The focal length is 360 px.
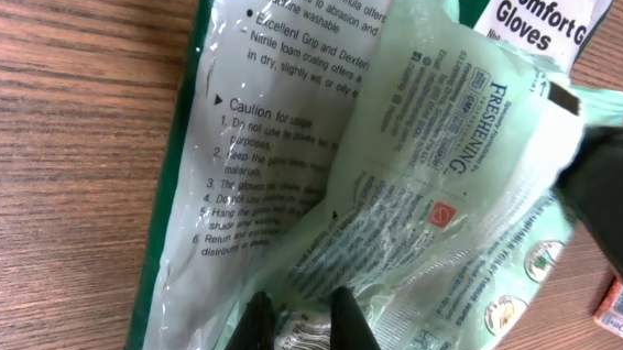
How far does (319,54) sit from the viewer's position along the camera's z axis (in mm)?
84

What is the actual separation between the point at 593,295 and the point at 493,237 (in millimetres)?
248

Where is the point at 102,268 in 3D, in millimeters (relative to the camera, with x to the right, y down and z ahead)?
(-53, 24, 90)

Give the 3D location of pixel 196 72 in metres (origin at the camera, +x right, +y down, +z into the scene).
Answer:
(-0.024, -0.021, 0.074)

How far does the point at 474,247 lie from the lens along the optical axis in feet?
0.320

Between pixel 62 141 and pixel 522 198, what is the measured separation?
108mm

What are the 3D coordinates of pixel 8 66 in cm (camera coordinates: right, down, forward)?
(-5.8, -2.1, 6.8)

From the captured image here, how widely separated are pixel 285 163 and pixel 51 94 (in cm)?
5.2

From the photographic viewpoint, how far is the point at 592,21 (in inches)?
4.72

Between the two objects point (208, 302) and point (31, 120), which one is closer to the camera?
point (31, 120)

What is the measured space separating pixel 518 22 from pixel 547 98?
38 millimetres

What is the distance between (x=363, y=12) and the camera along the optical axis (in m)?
0.085

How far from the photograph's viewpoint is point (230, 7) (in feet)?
0.240

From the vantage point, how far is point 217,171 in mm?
82

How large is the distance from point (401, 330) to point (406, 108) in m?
0.067

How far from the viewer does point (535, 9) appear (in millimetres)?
107

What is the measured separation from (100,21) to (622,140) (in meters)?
0.112

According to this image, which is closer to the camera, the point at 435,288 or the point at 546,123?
the point at 546,123

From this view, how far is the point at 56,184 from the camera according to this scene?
0.079 meters

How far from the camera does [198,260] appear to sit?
0.087 metres

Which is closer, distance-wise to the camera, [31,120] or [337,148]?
[31,120]
